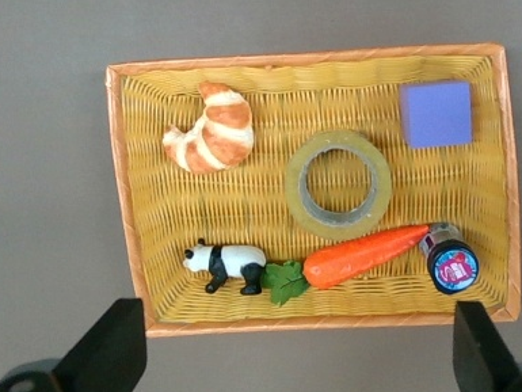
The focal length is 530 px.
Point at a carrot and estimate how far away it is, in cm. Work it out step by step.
Position in the image: (332, 263)
Edge pixels: (305, 276), (424, 225)
Apparent size = √((424 − 305)² + (276 − 225)²) = 129 px
Real size ≈ 14.1 cm
Depth = focal length × real size / apparent size = 530 × 14.1 / 129 = 57.9 cm
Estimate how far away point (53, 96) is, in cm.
58.2
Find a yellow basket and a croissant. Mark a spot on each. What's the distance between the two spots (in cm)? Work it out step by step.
Yellow basket: at (303, 94), depth ≈ 57.6 cm
Croissant: at (217, 141), depth ≈ 53.2 cm
Offset in the image plane ≈ 9.8 cm
Depth offset = 57.6 − 53.2 = 4.4 cm
Straight-line distance = √(offset in the image plane² + depth offset²) = √(9.8² + 4.4²) = 10.7 cm
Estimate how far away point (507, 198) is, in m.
0.522
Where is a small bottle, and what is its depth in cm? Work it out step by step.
Position in the image: (453, 263)
Edge pixels: (428, 266), (468, 246)
Apparent size = √((468 − 428)² + (266 − 246)²) = 45 px
Real size ≈ 4.3 cm
Depth = focal length × real size / apparent size = 530 × 4.3 / 45 = 50.6 cm
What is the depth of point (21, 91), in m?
0.582
